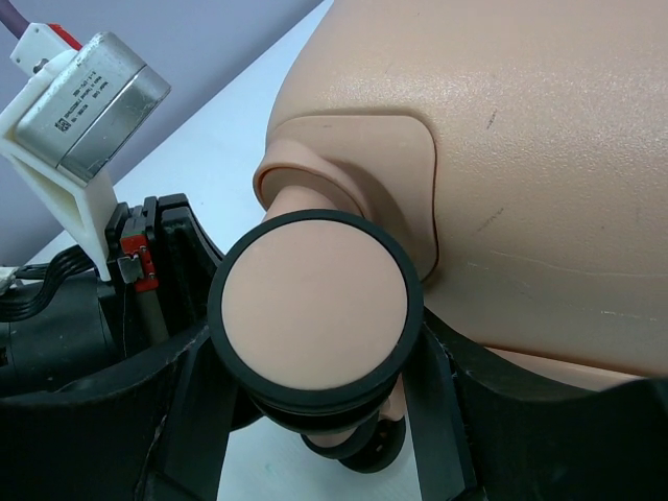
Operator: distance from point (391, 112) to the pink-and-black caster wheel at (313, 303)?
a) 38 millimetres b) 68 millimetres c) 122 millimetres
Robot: b
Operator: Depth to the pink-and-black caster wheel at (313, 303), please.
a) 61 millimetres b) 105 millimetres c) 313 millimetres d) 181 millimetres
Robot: b
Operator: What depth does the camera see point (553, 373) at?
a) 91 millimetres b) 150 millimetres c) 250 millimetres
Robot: b
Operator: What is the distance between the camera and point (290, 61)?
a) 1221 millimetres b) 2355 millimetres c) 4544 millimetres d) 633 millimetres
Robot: d
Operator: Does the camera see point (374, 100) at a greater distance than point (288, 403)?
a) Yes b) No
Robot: a
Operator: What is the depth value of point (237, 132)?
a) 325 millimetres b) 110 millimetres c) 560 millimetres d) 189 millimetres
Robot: c
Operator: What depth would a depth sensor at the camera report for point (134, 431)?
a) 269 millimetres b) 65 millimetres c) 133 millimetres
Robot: b
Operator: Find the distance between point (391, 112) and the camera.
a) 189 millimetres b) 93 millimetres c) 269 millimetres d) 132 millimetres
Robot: d
